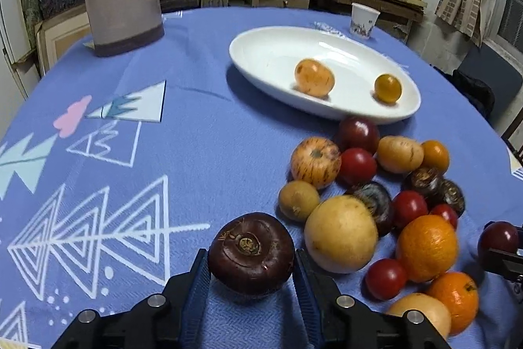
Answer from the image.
(1) With a depth crop keeping only points closer than some threshold, which of the paper cup or the dark brown chestnut-like fruit at (251, 252) could be kept while the other is removed? Answer in JSON.
Solution: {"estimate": "the dark brown chestnut-like fruit"}
(2) If you number the objects in this photo along a horizontal line so that the paper cup gets a larger number than the beige jug, do you start counting from the right or left? Answer in JSON.
Solution: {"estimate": "left"}
(3) When the wrist drifts left in the image from above the paper cup, is it going away from or toward the beige jug? Answer in JSON.
Solution: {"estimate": "toward"}
(4) If the true camera distance of the dark brown chestnut-like fruit at (251, 252) were mistakenly recorded as the distance of the beige jug, would the recorded value for the beige jug be too low or too high? Answer in JSON.
Solution: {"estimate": "too low"}
